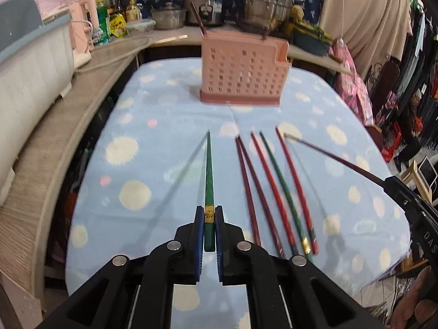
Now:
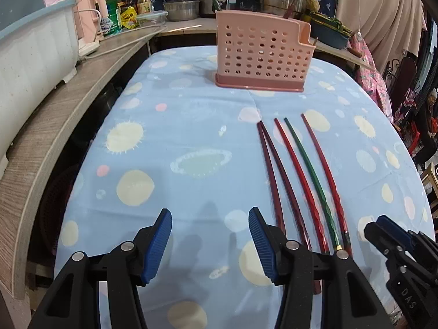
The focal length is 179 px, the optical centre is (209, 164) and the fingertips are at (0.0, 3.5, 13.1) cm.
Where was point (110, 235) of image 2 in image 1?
[116, 236]
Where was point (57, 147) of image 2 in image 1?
[66, 161]
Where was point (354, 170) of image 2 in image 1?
[322, 175]
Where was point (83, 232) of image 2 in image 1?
[92, 234]
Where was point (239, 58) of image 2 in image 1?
[221, 77]
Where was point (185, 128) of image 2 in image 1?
[174, 142]
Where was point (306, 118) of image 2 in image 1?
[279, 131]
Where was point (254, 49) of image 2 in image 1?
[234, 70]
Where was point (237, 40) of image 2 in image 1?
[219, 62]
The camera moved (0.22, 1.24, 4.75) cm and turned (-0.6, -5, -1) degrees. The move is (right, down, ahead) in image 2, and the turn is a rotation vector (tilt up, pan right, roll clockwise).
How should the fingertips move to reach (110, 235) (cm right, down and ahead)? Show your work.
In image 1: (116, 236)
Lens distortion: large, but it has little effect on this depth
Without the rotation = (116, 236) rotated by (0.6, 5, 1) degrees = (134, 230)
Shift in x = 134 - 110 = 24 px
Pixels from centre = 134 - 209 = -75 px
Depth = (focal length * move right - pixels from centre * move ahead) / shift = (179 * 0.22 - (-75) * 4.75) / 24 = (39.38 - (-356.25)) / 24 = 395.63 / 24 = 16.5 cm
Right of the camera: about -11.1 cm
Down from the camera: about 8.0 cm
From the fingertips = (right, down, depth) - fingertips = (-11.1, 8.0, 16.5) - (0.0, 3.5, 13.1) = (-11.1, 4.5, 3.4) cm
Would the fingertips close on that exact spot? no
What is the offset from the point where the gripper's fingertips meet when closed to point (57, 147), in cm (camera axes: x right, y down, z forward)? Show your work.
In image 1: (66, 161)
Lens distortion: too large to triangulate
Depth: about 16.0 cm
Right of the camera: about -18.7 cm
Down from the camera: about -2.1 cm
From the fingertips = (right, down, depth) - fingertips = (-18.7, -2.1, 16.0) - (0.0, 3.5, 13.1) = (-18.7, -5.6, 2.9) cm
Would the fingertips close on that exact spot? no
